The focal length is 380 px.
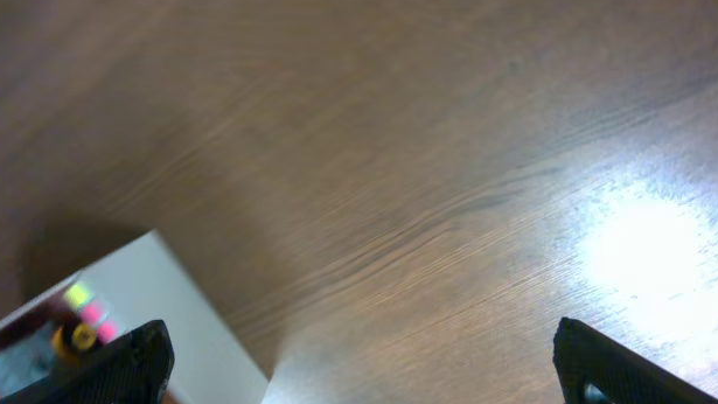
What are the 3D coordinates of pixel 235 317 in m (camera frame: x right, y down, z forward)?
(-0.120, 0.111, 0.363)

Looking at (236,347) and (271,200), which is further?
(236,347)

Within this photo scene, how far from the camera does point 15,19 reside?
0.304 meters

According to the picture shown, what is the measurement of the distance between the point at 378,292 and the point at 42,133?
1.088ft

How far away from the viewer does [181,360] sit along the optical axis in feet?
0.974

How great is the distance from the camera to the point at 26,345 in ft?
1.055

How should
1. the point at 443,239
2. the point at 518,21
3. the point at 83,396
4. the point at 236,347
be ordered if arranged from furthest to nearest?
the point at 236,347
the point at 443,239
the point at 518,21
the point at 83,396

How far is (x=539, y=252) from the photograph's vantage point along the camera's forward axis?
323mm

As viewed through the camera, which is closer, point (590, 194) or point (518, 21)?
point (518, 21)

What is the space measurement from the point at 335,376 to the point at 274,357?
0.063 m

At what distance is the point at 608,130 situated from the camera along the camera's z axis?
29.3cm

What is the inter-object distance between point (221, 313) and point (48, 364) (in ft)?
0.494

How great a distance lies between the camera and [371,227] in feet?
1.076

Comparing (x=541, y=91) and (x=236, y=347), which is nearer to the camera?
(x=541, y=91)

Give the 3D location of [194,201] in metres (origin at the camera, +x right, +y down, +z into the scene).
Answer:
(-0.147, 0.000, 0.334)

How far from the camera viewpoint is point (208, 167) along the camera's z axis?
1.067 ft

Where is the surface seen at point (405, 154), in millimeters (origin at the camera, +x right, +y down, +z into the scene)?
(38, -38, 309)

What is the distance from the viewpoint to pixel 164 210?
0.339 meters

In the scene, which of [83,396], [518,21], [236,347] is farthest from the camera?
[236,347]

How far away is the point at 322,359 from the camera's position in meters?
0.368

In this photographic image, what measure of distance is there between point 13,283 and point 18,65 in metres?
0.214

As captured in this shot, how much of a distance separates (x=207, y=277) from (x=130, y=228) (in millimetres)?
84

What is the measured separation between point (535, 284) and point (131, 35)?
39.7 cm
